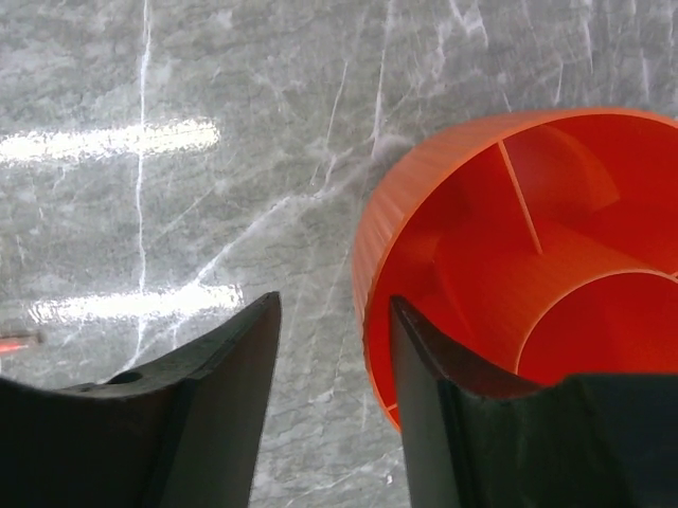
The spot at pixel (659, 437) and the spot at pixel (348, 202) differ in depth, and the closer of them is the spot at pixel (659, 437).
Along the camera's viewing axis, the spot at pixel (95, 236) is 223 mm out.
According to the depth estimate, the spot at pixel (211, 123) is 210 mm from the camera.
